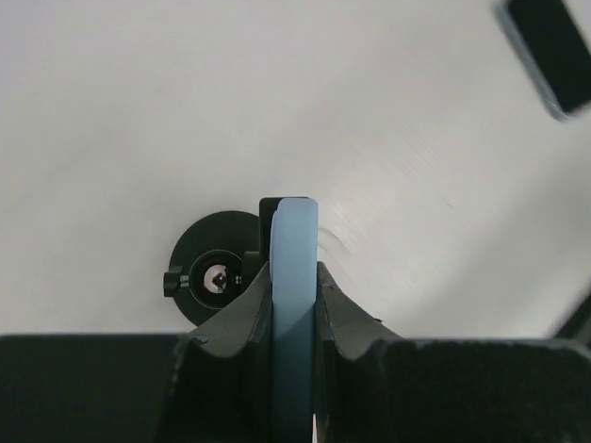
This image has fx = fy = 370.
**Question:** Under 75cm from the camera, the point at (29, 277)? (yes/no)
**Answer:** Yes.

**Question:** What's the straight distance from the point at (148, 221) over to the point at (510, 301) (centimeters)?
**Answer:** ~34.8cm.

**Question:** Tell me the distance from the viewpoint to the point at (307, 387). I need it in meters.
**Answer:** ~0.098m.

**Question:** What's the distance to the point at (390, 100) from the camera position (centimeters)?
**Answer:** ~35.6cm.

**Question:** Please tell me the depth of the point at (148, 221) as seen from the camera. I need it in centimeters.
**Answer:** ~33.3cm.

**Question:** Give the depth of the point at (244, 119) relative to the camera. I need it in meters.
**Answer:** ~0.345m.

